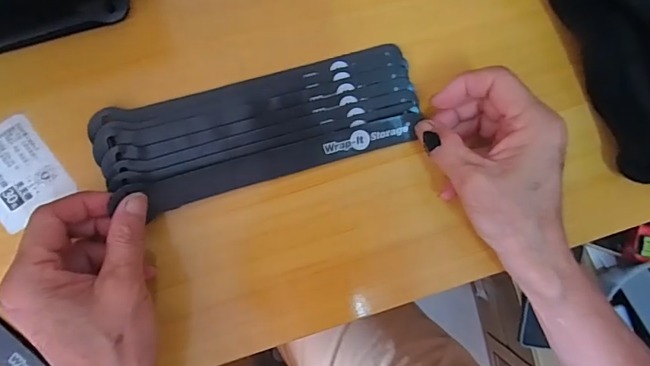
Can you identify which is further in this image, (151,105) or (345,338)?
(345,338)

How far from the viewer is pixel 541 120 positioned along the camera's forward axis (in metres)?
0.232

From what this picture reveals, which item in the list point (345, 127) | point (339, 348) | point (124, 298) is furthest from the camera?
point (339, 348)

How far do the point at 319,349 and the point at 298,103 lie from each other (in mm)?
266

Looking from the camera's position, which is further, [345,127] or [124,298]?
[345,127]

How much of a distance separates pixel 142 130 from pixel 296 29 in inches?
4.58

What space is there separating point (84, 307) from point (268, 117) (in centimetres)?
14.8

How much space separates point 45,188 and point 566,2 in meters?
0.352

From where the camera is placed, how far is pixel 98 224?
0.843ft

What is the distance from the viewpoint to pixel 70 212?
23.6cm

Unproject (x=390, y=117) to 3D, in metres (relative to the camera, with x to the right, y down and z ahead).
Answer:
(0.043, -0.043, 0.284)

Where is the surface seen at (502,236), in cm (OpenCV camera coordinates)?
(9.9, 3.0, 24.3)

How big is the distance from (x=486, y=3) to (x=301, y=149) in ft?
0.533

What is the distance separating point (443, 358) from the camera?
1.374 ft

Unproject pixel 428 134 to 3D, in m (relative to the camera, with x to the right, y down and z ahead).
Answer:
(0.065, -0.030, 0.271)

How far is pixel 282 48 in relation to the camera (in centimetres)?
28.1

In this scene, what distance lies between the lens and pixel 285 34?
280 millimetres

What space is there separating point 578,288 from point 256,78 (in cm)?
23.0

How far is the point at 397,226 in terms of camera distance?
0.977 feet

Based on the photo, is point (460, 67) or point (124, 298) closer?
point (124, 298)

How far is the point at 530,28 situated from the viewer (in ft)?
0.987

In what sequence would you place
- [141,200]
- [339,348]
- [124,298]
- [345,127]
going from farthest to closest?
[339,348] > [345,127] > [141,200] > [124,298]

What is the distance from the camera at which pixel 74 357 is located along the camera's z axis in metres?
0.213
